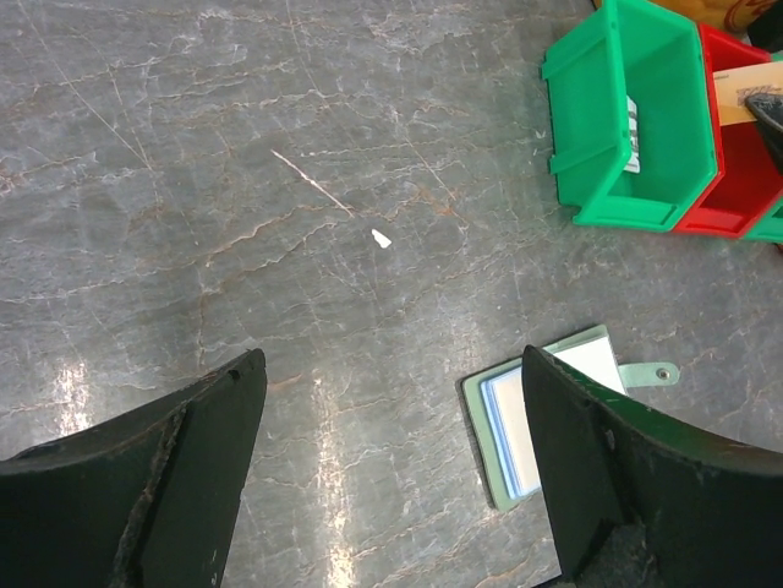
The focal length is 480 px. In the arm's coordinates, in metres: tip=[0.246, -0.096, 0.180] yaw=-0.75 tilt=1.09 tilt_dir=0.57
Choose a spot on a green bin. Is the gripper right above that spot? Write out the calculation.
Green bin: pixel (634, 49)
Going straight down, the gripper lands at: (276, 366)
Error right in the picture ≈ 0.304 m
Error up in the picture ≈ 0.290 m
Picture right, in the arm's axes = (cos(yaw), sin(yaw)) = (cos(-0.75), sin(-0.75)) = (0.732, -0.682)
Picture up, in the arm's axes = (-sin(yaw), cos(yaw)) = (0.682, 0.732)
Move = error right × picture right + error up × picture up = 0.304 × (0.732, -0.682) + 0.290 × (0.682, 0.732) = (0.420, 0.005) m
Target = tip + move = (0.246, -0.096) + (0.420, 0.005) = (0.666, -0.091) m
Length of the move = √(0.420² + 0.005²) = 0.420 m
Lined up (within 0.02 m)? 0.420 ≥ 0.02, so no
